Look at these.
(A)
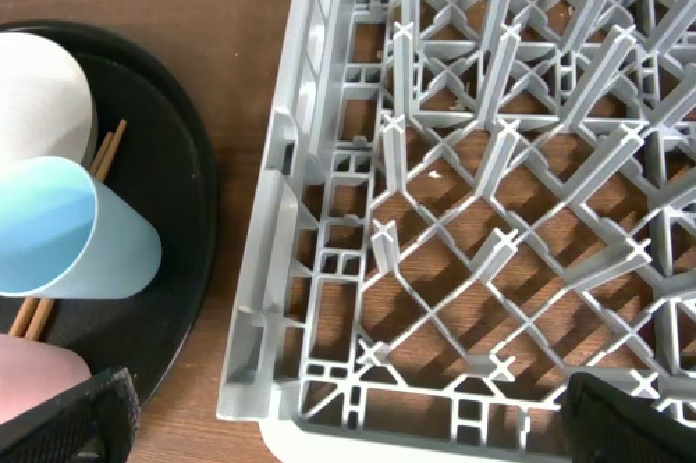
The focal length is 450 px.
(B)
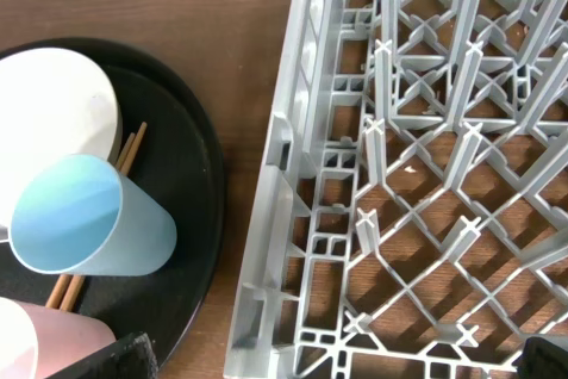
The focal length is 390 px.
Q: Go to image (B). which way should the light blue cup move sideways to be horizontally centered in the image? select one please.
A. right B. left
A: A
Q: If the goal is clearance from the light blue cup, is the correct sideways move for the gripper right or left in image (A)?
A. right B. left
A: A
